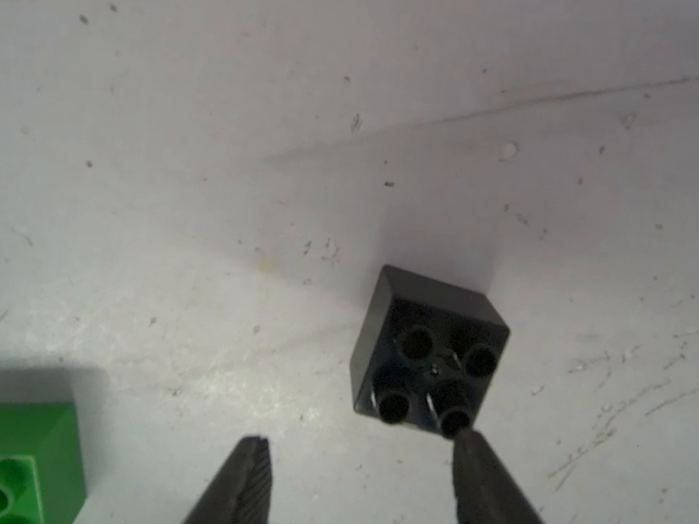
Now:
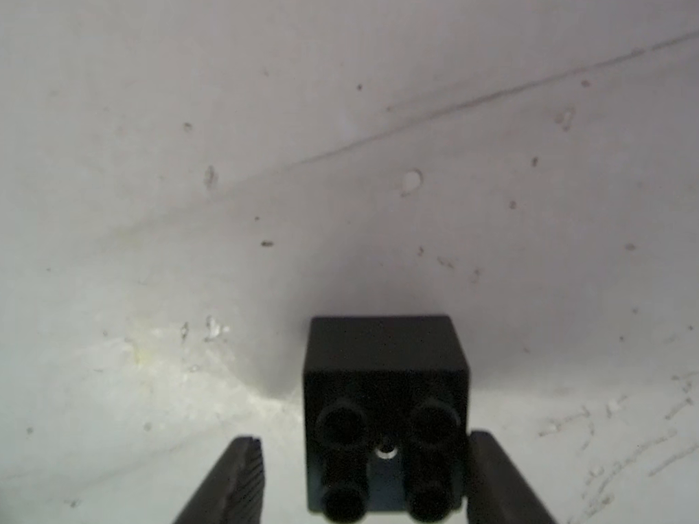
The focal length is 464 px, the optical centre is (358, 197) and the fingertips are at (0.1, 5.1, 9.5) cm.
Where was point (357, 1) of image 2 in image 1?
[494, 6]
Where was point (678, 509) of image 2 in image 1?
[662, 446]
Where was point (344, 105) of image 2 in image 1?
[469, 83]
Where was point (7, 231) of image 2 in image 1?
[178, 142]
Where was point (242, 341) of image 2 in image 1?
[351, 263]
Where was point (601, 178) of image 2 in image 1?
[646, 169]
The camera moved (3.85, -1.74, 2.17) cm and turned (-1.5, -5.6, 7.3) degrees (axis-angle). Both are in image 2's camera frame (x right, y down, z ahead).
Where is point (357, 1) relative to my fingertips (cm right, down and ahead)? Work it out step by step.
Match in image 1: (494, 6)
Lens distortion: small
Corrected for the turn = (494, 6) rotated by (1.5, 5.6, -7.3) degrees = (519, -34)
Shift in x = 519 − 357 = 162 px
Pixels from centre = 519 − 358 = 161 px
Depth = (focal length × move right − pixels from centre × move ahead) ÷ shift = (464 × 3.85 − 161 × 2.17) ÷ 162 = (1786.4 − 349.37) ÷ 162 = 1437.03 ÷ 162 = 8.9 cm
Right of the camera ≈ 0.0 cm
Down from the camera ≈ -3.5 cm
Offset = (right, down, depth) − fingertips = (0.0, -3.5, 8.9) − (0.1, 5.1, 9.5) = (-0.1, -8.6, -0.6) cm
Would closing now pinch that exact spot? no
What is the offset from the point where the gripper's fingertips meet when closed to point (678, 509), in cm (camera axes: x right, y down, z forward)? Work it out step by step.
Match in image 1: (662, 446)
Lens distortion: small
Corrected for the turn = (662, 446) rotated by (1.5, 5.6, -7.3) degrees = (758, 403)
Shift in y = 403 − 509 = -106 px
Pixels from centre = 403 − 197 = 206 px
Depth = (focal length × move down − pixels from centre × move ahead) ÷ shift = (464 × (-1.74) − 206 × 2.17) ÷ (-106) = (-807.36 − 447.02) ÷ (-106) = -1254.38 ÷ (-106) = 11.8 cm
Right of the camera ≈ 8.2 cm
Down from the camera ≈ 7.4 cm
Offset = (right, down, depth) − fingertips = (8.2, 7.4, 11.8) − (0.1, 5.1, 9.5) = (8.1, 2.3, 2.3) cm
Would closing now pinch that exact spot? no
